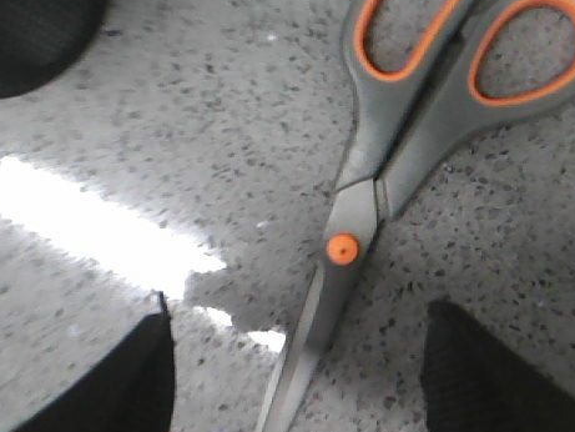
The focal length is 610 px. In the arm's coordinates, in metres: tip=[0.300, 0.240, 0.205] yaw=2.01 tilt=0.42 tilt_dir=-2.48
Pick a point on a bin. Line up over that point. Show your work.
Bin: pixel (0, 1)
Going straight down, the gripper lands at: (330, 297)
Offset right in the image: about -0.085 m
Offset up in the image: about 0.087 m
Image right, in the arm's axes = (cos(yaw), sin(yaw)) = (cos(2.01), sin(2.01)) = (-0.425, 0.905)
Image up, in the arm's axes = (-sin(yaw), cos(yaw)) = (-0.905, -0.425)
Move = offset right * image right + offset up * image up = -0.085 * (-0.425, 0.905) + 0.087 * (-0.905, -0.425) = (-0.043, -0.114) m
New position = tip + move = (0.300, 0.240) + (-0.043, -0.114) = (0.257, 0.126) m
Distance to move = sqrt((-0.043)^2 + (-0.114)^2) = 0.122 m
Lined up before the move (within 0.02 m)? 0.122 >= 0.02, so no
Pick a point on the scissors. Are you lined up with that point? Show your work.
Scissors: pixel (412, 112)
Going straight down, the gripper lands at: (330, 297)
Offset right in the image: about 0.029 m
Offset up in the image: about 0.058 m
Image right, in the arm's axes = (cos(yaw), sin(yaw)) = (cos(2.01), sin(2.01)) = (-0.425, 0.905)
Image up, in the arm's axes = (-sin(yaw), cos(yaw)) = (-0.905, -0.425)
Move = offset right * image right + offset up * image up = 0.029 * (-0.425, 0.905) + 0.058 * (-0.905, -0.425) = (-0.065, 0.002) m
New position = tip + move = (0.300, 0.240) + (-0.065, 0.002) = (0.235, 0.242) m
Distance to move = sqrt((-0.065)^2 + 0.002^2) = 0.065 m
Lined up (within 0.02 m)? 0.065 >= 0.02, so no
